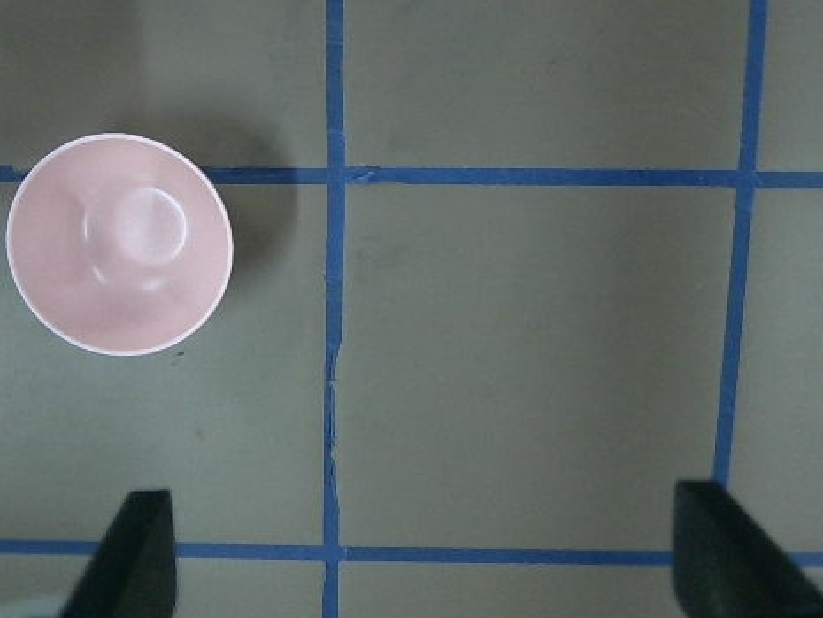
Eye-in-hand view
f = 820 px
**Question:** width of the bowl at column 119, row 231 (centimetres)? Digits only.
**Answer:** 12.2

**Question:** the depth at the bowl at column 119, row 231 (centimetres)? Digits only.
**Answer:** 48.8

